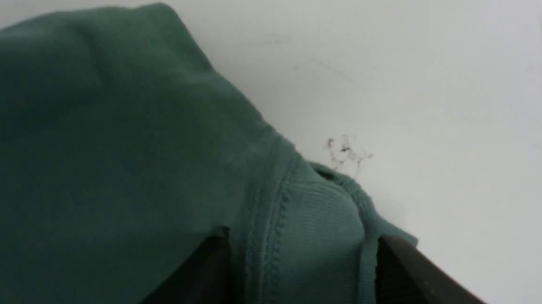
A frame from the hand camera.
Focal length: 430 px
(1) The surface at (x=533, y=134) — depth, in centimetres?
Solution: 13.0
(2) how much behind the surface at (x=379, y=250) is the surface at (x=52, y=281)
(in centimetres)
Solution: 2.6
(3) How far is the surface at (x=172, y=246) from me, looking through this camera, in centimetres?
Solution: 13.2
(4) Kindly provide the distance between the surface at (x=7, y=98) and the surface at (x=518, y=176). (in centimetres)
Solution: 15.8
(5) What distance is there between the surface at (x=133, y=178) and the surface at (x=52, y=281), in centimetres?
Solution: 4.1
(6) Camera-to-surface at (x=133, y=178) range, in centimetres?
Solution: 13.4
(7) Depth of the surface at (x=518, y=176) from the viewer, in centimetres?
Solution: 13.4
